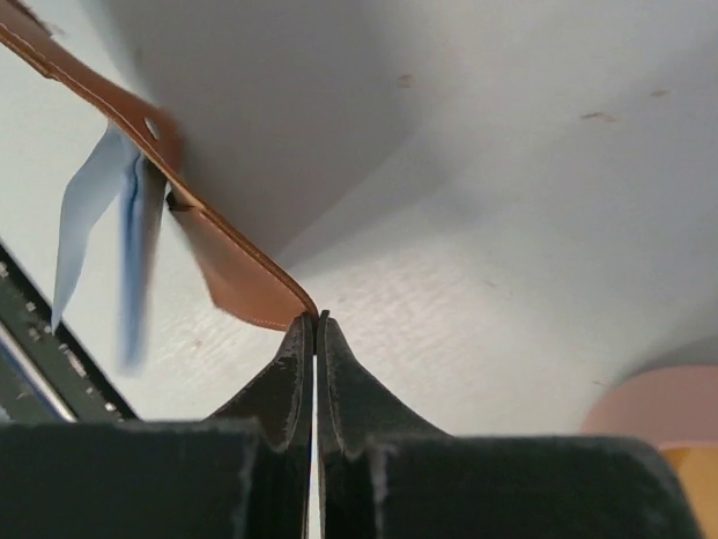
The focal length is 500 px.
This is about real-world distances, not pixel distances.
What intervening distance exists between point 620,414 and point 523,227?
6.4 cm

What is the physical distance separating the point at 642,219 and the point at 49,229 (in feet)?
0.92

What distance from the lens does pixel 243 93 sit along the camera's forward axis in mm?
187

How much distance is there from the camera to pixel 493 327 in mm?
183

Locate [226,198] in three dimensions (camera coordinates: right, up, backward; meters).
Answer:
(-0.057, 0.030, -0.209)

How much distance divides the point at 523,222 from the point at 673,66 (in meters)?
0.06

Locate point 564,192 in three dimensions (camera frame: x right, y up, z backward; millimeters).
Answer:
(63, 24, -157)

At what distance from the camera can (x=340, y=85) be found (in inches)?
6.77

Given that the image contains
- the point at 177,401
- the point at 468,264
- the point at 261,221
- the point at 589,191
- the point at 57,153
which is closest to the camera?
the point at 589,191

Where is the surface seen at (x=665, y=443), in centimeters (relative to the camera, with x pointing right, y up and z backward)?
(7.7, -4.4, -13.0)

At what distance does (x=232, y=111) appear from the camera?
0.630ft

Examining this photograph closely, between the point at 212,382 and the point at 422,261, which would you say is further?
the point at 212,382

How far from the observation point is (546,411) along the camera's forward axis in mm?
187

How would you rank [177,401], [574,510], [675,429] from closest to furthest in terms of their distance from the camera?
[574,510] → [675,429] → [177,401]

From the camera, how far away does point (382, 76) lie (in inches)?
6.51

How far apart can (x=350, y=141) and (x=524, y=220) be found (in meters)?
0.07

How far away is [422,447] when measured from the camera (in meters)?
0.03

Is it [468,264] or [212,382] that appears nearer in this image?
[468,264]

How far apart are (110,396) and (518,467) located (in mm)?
321

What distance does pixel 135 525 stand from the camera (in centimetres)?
2.8

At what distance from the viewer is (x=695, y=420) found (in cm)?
13.3

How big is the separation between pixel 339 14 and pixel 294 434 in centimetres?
14.3

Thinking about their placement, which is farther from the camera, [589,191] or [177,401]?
[177,401]
